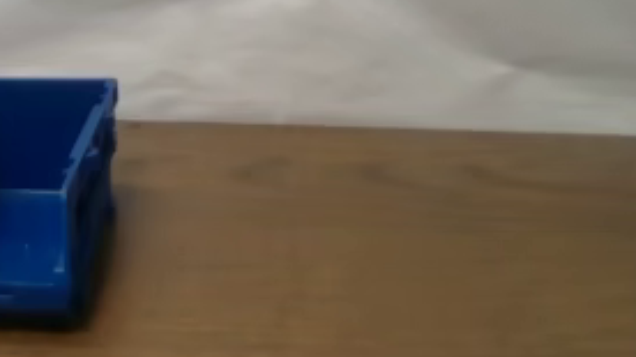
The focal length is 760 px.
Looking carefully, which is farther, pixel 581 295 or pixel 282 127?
pixel 282 127

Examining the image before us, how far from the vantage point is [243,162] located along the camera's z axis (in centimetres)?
54.3

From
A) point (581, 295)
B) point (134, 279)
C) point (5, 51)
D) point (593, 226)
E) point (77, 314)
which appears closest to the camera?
point (77, 314)

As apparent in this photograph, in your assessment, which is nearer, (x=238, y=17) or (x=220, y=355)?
(x=220, y=355)

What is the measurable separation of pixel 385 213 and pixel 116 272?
17.9 cm

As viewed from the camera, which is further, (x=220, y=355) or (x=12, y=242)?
(x=12, y=242)

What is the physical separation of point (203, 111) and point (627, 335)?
1.087 ft

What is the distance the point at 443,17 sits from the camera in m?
0.571

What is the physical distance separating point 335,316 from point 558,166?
249mm

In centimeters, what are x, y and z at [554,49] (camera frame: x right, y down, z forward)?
(16.4, -9.1, 58.7)

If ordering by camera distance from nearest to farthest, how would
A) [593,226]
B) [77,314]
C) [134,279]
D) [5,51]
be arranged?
[77,314] < [134,279] < [593,226] < [5,51]

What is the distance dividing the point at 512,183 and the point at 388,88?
116 mm

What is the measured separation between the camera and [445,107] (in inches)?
23.69

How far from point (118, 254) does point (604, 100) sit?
0.382 m

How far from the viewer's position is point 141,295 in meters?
0.393

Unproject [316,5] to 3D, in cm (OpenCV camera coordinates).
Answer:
(-0.4, -12.4, 56.1)

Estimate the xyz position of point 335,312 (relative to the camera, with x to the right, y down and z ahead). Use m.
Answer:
(0.008, 0.070, 0.399)

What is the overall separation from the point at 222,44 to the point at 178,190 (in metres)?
0.130

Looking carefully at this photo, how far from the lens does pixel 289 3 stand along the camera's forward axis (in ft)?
1.831

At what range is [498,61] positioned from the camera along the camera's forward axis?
0.588 m

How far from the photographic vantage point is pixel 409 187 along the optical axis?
1.731 feet

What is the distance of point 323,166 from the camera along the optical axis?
54.6 centimetres

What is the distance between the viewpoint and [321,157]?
0.557 metres
